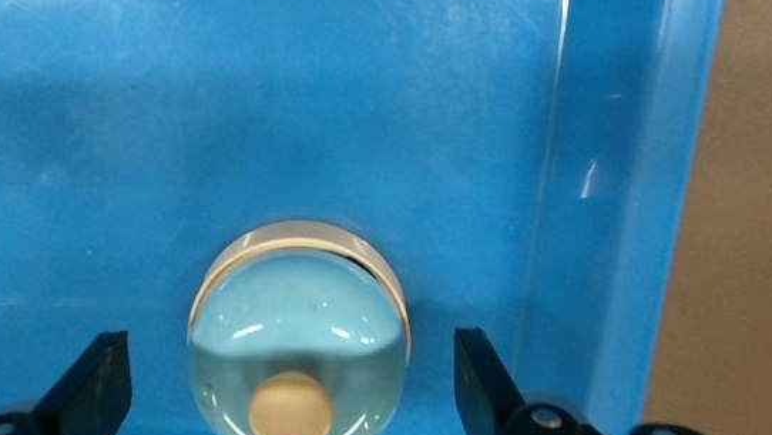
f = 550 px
The hand-frame displacement from the fingertips to the light-blue bell at pixel column 298, row 308 is 0.3cm to the right, 2.3cm up and 3.0cm back.
